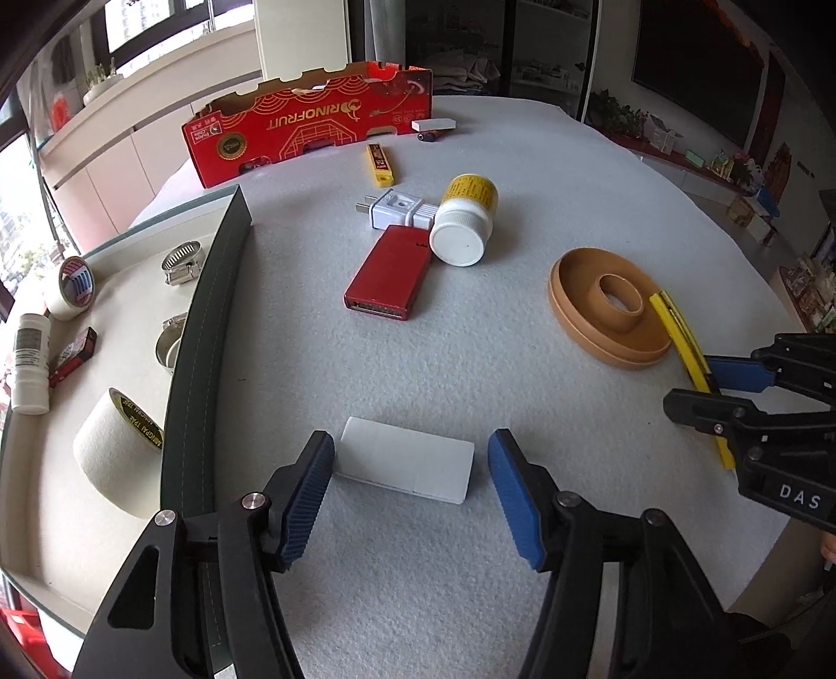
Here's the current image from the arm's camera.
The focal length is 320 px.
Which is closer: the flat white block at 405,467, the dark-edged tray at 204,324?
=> the flat white block
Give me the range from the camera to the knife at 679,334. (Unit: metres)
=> 0.129 m
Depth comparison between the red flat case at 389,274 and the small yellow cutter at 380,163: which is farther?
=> the small yellow cutter
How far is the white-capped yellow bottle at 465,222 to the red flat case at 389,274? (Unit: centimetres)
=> 4.9 cm
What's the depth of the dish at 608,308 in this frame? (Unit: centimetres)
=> 14.5 cm
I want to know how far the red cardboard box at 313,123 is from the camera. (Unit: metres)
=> 0.274 m
